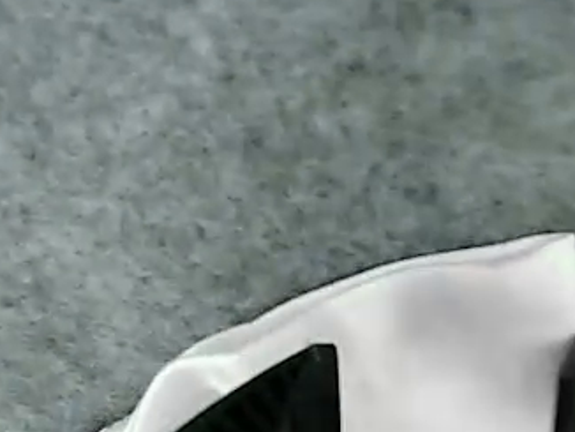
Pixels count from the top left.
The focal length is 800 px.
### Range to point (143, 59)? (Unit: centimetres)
I'd estimate 12.3 centimetres.

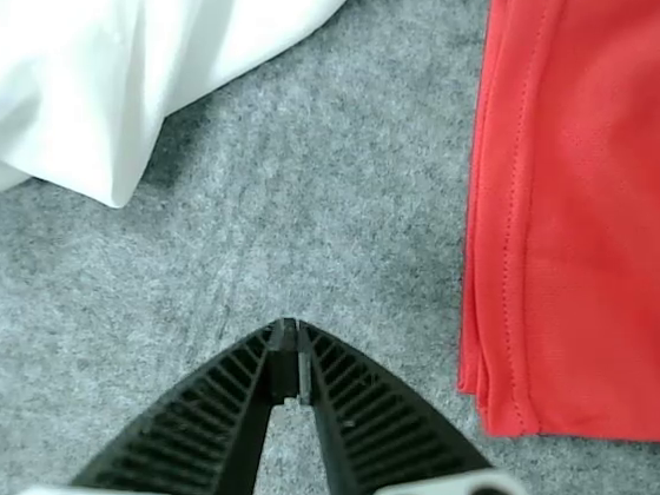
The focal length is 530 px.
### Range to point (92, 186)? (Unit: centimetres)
I'd estimate 15.9 centimetres.

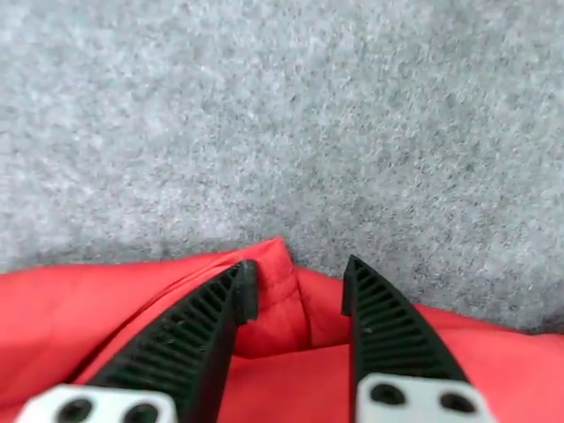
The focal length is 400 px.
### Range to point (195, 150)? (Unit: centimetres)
I'd estimate 14.2 centimetres.

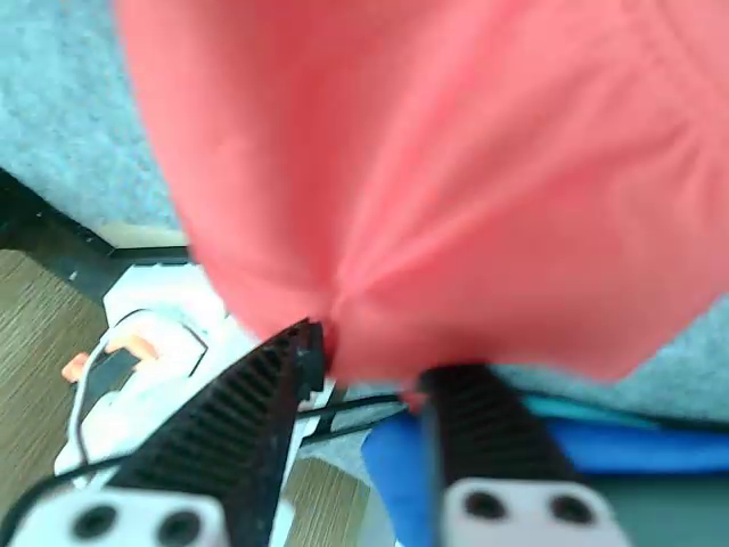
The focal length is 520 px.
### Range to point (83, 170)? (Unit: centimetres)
I'd estimate 17.7 centimetres.

